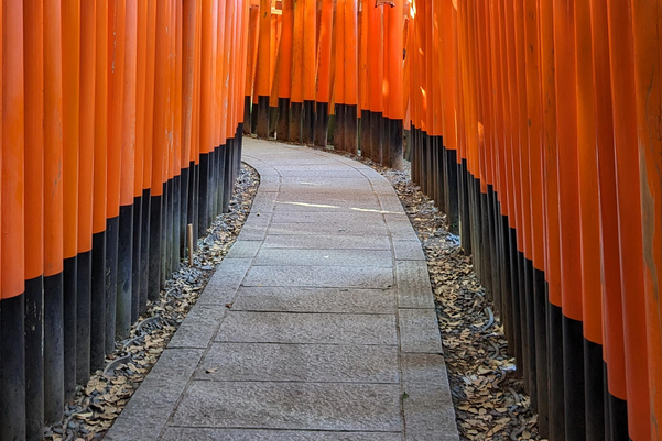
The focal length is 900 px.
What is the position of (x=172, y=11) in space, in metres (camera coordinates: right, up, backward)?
(-1.15, 1.52, -6.55)

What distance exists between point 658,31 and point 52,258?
2762 mm

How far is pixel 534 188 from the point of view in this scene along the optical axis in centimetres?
394

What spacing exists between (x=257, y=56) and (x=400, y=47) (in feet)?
15.0

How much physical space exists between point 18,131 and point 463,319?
340 centimetres

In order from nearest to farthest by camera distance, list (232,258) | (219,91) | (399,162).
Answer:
(232,258) → (219,91) → (399,162)

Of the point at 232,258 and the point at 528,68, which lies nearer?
the point at 528,68

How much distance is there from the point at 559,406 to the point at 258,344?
2.19 m

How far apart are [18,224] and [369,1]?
12.0 metres

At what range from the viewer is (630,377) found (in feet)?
7.88

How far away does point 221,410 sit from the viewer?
423 cm

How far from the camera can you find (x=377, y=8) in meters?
14.6

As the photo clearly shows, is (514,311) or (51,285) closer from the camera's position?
(51,285)

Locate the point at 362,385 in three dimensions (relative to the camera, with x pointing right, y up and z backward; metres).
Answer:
(0.16, -0.85, -4.62)

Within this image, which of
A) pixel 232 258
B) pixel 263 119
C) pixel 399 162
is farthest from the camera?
pixel 263 119

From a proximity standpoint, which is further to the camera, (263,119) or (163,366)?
(263,119)

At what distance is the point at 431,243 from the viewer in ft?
27.9

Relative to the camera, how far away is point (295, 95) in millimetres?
17016

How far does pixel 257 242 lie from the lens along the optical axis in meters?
8.18

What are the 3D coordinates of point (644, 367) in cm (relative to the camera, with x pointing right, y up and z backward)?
(82, -38, -237)

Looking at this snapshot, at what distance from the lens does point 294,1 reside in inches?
652

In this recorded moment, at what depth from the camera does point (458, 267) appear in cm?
744

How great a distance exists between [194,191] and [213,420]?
13.2 feet
